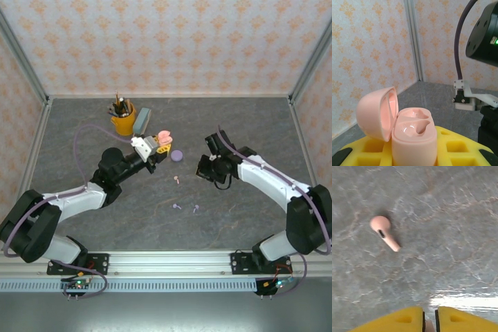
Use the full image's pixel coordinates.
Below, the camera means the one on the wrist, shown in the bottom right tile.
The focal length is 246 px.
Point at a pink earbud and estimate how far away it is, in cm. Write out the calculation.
Position in the image: (384, 232)
Opposite edges: (373, 217), (399, 244)
Apparent size = √((399 - 373)² + (244 - 217)²) = 37 px
Real size ≈ 3.0 cm
Distance = focal length · real size / apparent size = 246 · 3.0 / 37 = 19.9 cm
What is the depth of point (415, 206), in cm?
19.0
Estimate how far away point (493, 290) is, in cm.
17.7
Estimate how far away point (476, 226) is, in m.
0.172
